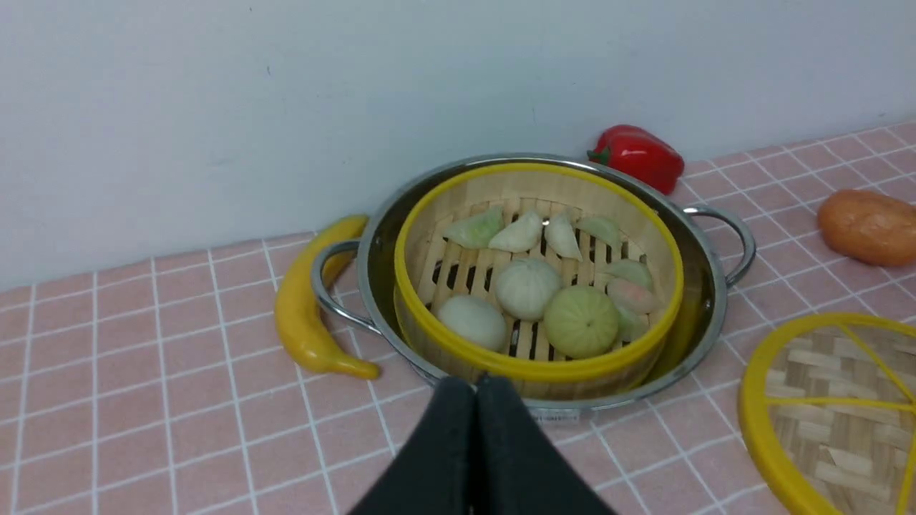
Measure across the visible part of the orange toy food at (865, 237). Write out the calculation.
Actual size ≈ 6.7 cm
Edge pixels: (864, 263), (869, 190)
Size in pixels = √((869 - 864)² + (263 - 190)²) = 73 px
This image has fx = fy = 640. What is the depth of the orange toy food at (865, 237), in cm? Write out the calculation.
Distance = focal length × actual size / size in pixels = 640 × 6.7 / 73 = 58.7 cm
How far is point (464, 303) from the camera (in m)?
0.457
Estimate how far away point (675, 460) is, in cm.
45.6
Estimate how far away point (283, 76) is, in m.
0.498
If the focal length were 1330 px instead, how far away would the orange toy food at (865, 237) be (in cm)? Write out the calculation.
Distance = focal length × actual size / size in pixels = 1330 × 6.7 / 73 = 122.1 cm
